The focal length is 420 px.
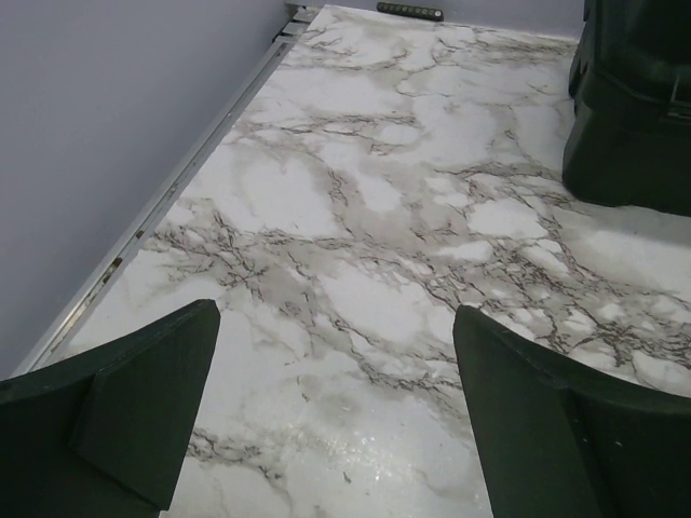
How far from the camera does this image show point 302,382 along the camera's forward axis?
0.903 feet

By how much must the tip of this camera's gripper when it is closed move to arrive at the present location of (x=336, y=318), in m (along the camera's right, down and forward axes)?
(-0.002, 0.020, 0.147)

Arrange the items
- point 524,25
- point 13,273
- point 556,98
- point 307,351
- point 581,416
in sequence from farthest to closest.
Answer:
point 524,25
point 556,98
point 13,273
point 307,351
point 581,416

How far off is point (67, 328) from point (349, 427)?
0.748 feet

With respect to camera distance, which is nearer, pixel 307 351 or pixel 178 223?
pixel 307 351

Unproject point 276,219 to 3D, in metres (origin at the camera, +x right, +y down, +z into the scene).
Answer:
(-0.058, -0.036, 0.345)

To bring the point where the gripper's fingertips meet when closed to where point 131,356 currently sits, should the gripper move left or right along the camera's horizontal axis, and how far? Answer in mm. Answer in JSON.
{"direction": "left", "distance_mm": 42}

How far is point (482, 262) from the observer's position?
1.021 feet

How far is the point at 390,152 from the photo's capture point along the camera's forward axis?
1.227 feet

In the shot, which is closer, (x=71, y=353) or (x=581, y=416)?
(x=581, y=416)

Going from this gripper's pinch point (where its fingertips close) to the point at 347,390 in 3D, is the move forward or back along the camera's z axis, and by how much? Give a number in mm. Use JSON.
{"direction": "forward", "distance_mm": 122}

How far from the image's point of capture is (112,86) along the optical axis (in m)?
0.340

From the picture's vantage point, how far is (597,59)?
24.9 centimetres

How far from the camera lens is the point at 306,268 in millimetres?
319

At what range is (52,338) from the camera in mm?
317

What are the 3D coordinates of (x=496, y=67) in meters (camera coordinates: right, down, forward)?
(0.149, -0.199, 0.424)

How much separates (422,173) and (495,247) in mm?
91

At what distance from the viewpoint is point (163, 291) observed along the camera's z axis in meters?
0.318

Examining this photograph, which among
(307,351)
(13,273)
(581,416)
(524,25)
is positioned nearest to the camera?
(581,416)

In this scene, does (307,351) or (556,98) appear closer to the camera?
(307,351)

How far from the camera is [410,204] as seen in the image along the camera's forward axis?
0.343m

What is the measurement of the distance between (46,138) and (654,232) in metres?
0.453

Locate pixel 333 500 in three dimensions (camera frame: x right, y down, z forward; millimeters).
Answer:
(-9, 135, 239)

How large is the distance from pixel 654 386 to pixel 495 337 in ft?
0.718

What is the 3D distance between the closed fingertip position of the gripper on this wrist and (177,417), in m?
0.058

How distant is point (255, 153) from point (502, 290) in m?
0.244
